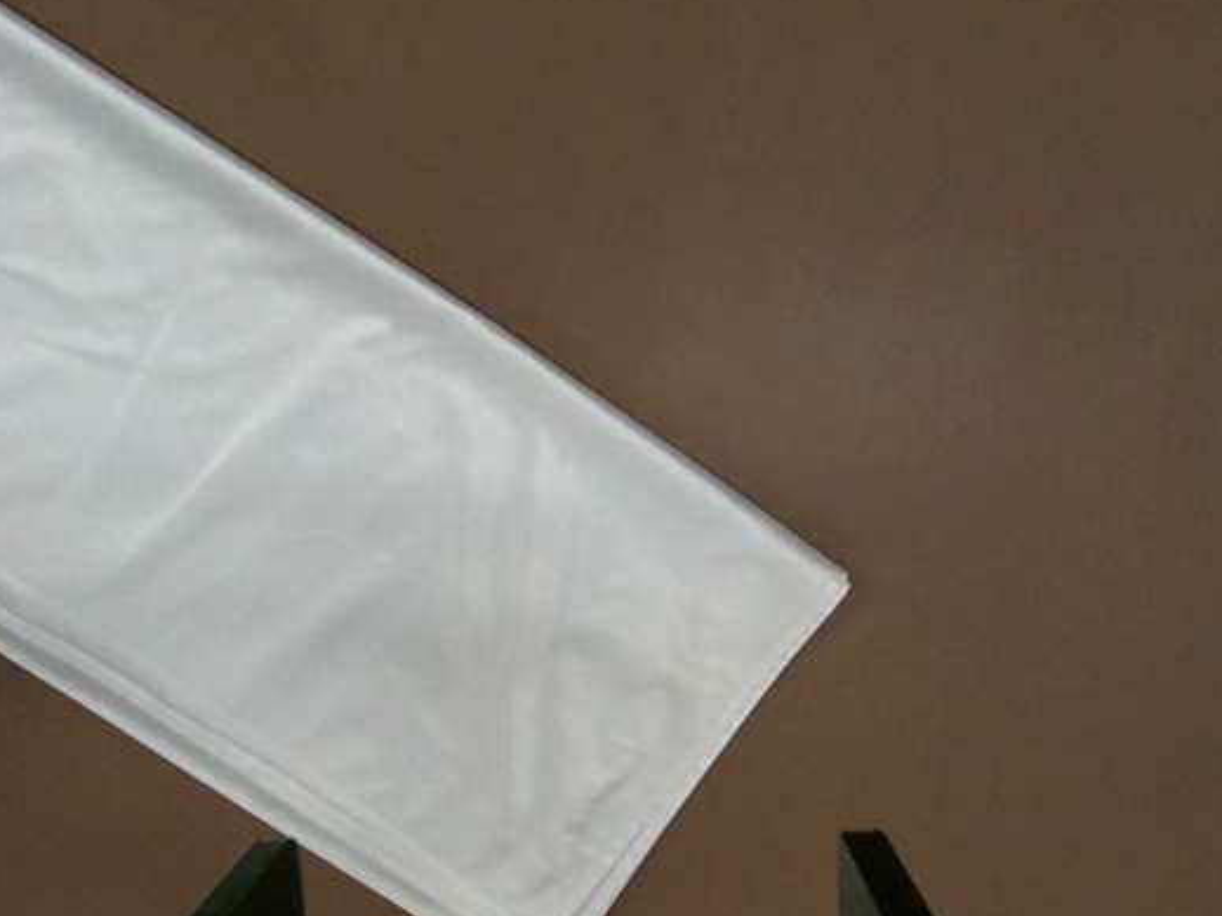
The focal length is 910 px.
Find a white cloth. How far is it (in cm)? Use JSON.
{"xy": [213, 465], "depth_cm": 58.5}
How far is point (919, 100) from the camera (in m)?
0.556
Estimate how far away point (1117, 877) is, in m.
0.601
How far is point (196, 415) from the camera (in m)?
0.582
